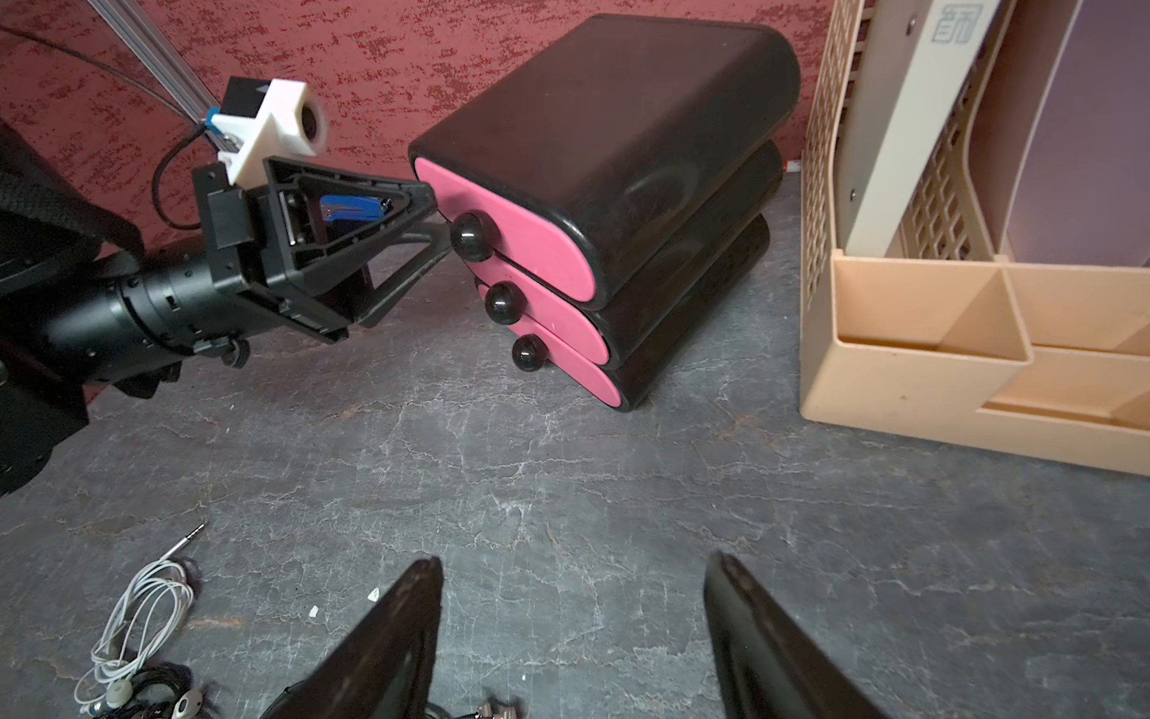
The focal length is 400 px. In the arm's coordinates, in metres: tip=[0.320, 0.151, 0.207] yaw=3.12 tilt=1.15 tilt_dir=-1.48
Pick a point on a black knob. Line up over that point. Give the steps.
Black knob: at (529, 350)
Spot straight below the gripper: (646, 653)
Error right in the image ≈ -0.070 m
Error up in the image ≈ 0.191 m
Image right, in the arm's axes = (cos(yaw), sin(yaw)) = (cos(3.12), sin(3.12)) = (-1.000, 0.022)
Image up, in the arm's axes = (-sin(yaw), cos(yaw)) = (-0.022, -1.000)
Move = error right * image right + error up * image up = -0.070 * (-1.000, 0.022) + 0.191 * (-0.022, -1.000) = (0.066, -0.193) m
Target = tip + move = (0.320, 0.151) + (0.066, -0.193) = (0.386, -0.042) m
Distance to move = sqrt(0.066^2 + (-0.193)^2) = 0.204 m
Already lined up (within 0.02 m)? 0.204 >= 0.02, so no
